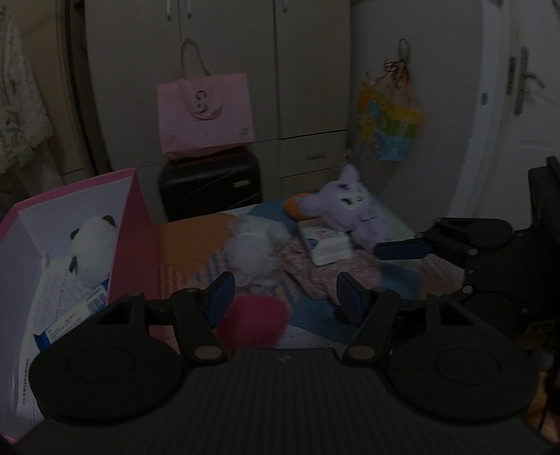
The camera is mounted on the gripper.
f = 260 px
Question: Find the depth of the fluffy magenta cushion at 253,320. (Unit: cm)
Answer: about 19.9 centimeters

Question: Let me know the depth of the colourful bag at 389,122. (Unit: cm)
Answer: about 72.7 centimeters

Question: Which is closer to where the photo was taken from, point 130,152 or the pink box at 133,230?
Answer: the pink box at 133,230

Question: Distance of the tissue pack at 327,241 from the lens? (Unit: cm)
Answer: about 26.6 centimeters

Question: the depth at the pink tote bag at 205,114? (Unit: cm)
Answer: about 79.0 centimeters

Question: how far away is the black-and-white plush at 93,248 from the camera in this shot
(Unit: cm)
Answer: about 22.1 centimeters

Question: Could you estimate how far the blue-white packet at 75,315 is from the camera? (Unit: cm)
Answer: about 18.1 centimeters

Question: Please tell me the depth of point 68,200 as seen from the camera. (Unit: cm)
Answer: about 24.4 centimeters

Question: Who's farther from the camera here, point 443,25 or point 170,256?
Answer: point 443,25

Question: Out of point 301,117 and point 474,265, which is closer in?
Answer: point 474,265

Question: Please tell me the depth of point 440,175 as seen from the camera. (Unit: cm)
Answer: about 69.8 centimeters

